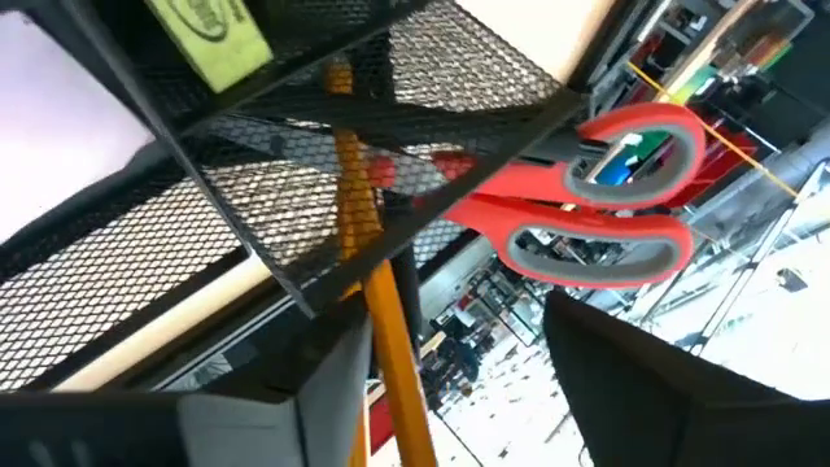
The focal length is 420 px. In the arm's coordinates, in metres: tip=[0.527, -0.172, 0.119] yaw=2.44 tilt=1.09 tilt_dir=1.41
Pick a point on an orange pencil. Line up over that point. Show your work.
Orange pencil: pixel (370, 280)
Spot straight below the gripper: (359, 209)
Gap right in the picture ≈ -0.012 m, ignoring height (the point only appears right of the landing spot because of the viewpoint)
Gap up in the picture ≈ 0.005 m, ignoring height (the point only appears below the landing spot because of the viewpoint)
Picture right, in the arm's axes = (cos(yaw), sin(yaw)) = (cos(2.44), sin(2.44)) = (-0.764, 0.645)
Picture up, in the arm's axes = (-sin(yaw), cos(yaw)) = (-0.645, -0.764)
Move = gap right × picture right + gap up × picture up = -0.012 × (-0.764, 0.645) + 0.005 × (-0.645, -0.764) = (0.006, -0.012) m
Goal = tip + move = (0.527, -0.172) + (0.006, -0.012) = (0.533, -0.184) m
Distance to move = √(0.006² + (-0.012)²) = 0.013 m
Lined up before moving (within 0.02 m)? 0.013 < 0.02, so yes
